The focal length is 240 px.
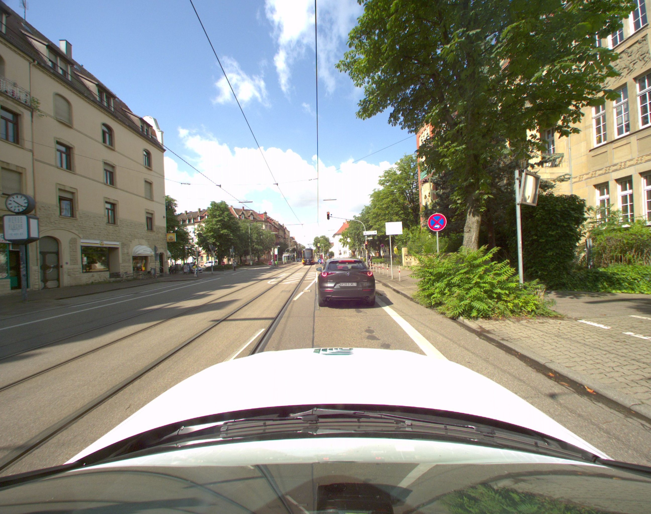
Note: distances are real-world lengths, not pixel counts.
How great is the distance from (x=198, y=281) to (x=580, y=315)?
25.4m

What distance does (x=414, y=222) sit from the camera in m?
34.8

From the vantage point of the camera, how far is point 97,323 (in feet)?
21.7

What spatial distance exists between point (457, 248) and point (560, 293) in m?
3.99

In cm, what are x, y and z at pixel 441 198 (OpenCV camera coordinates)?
(550, -276, 1204)

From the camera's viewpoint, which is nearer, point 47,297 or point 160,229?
point 47,297

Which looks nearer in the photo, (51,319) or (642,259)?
(51,319)

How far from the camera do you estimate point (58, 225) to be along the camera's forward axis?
17.3 metres

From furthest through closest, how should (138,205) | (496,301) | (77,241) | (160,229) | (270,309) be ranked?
1. (160,229)
2. (138,205)
3. (77,241)
4. (270,309)
5. (496,301)

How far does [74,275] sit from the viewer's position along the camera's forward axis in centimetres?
1816

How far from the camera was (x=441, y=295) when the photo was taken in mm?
6905

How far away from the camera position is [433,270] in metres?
6.99

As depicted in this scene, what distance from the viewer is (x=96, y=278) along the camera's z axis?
20003 millimetres

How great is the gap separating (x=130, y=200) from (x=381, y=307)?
28.0 metres

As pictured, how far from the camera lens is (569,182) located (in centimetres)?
1309

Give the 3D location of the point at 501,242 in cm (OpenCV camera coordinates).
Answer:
(978, -75, 1391)

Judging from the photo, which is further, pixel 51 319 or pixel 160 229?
pixel 160 229

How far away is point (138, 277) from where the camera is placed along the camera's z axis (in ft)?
81.0

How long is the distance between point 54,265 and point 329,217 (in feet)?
73.0

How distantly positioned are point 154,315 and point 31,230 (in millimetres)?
10259

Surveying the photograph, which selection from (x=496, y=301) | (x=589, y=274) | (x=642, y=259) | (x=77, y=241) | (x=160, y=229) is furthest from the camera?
(x=160, y=229)

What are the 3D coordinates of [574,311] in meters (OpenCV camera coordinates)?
(5.52, 1.25, 5.51)

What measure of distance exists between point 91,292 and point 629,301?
946 inches
